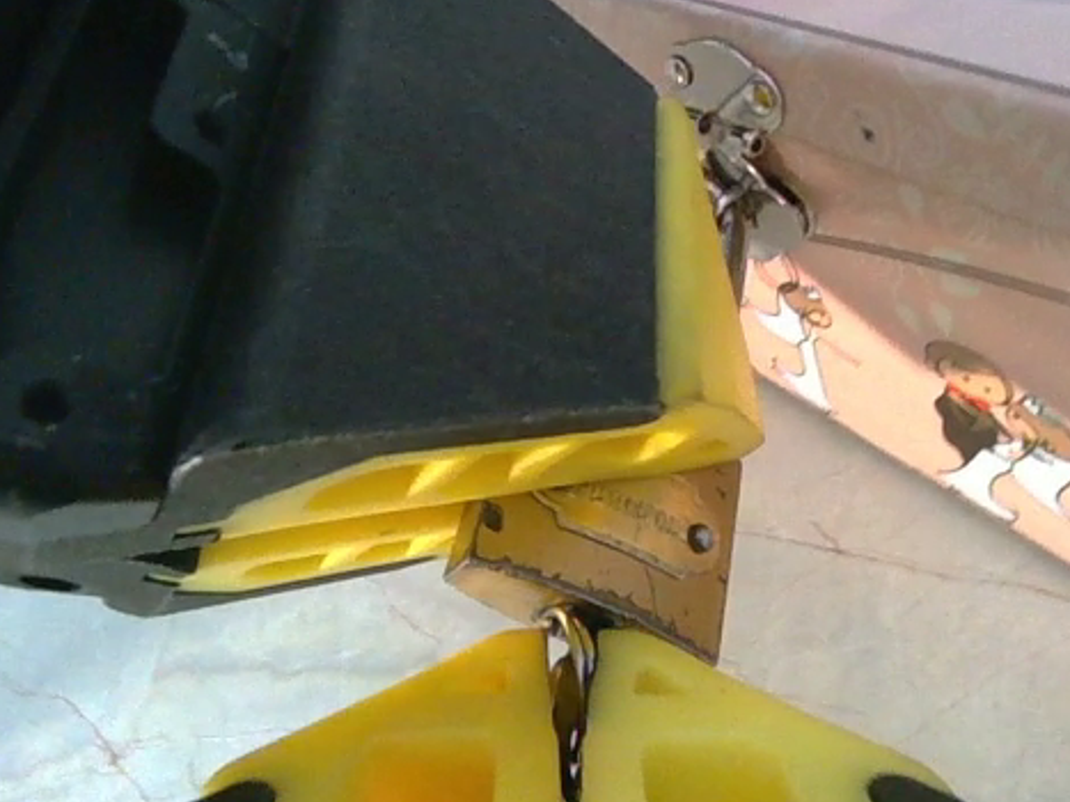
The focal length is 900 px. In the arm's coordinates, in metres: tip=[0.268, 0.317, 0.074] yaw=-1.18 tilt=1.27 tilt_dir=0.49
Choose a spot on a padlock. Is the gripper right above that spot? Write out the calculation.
Padlock: at (610, 557)
Where the gripper would land: (569, 684)
Gap right in the picture ≈ 0.007 m
Gap up in the picture ≈ 0.009 m
Picture right, in the arm's axes = (cos(yaw), sin(yaw)) = (cos(-1.18), sin(-1.18)) = (0.381, -0.925)
Picture up, in the arm's axes = (-sin(yaw), cos(yaw)) = (0.925, 0.381)
Move = gap right × picture right + gap up × picture up = 0.007 × (0.381, -0.925) + 0.009 × (0.925, 0.381) = (0.011, -0.003) m
New position = tip + move = (0.268, 0.317) + (0.011, -0.003) = (0.279, 0.314) m
Distance to move = √(0.011² + (-0.003)²) = 0.011 m
Lined up (within 0.02 m)? 0.011 < 0.02, so yes
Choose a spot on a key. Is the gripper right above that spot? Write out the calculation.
Key: at (567, 656)
Where the gripper would land: (569, 684)
Gap right in the picture ≈ 0.002 m
Gap up in the picture ≈ -0.002 m
Picture right, in the arm's axes = (cos(yaw), sin(yaw)) = (cos(-1.18), sin(-1.18)) = (0.381, -0.925)
Picture up, in the arm's axes = (-sin(yaw), cos(yaw)) = (0.925, 0.381)
Move = gap right × picture right + gap up × picture up = 0.002 × (0.381, -0.925) + (-0.002) × (0.925, 0.381) = (-0.001, -0.003) m
New position = tip + move = (0.268, 0.317) + (-0.001, -0.003) = (0.267, 0.314) m
Distance to move = √((-0.001)² + (-0.003)²) = 0.003 m
Lined up (within 0.02 m)? 0.003 < 0.02, so yes
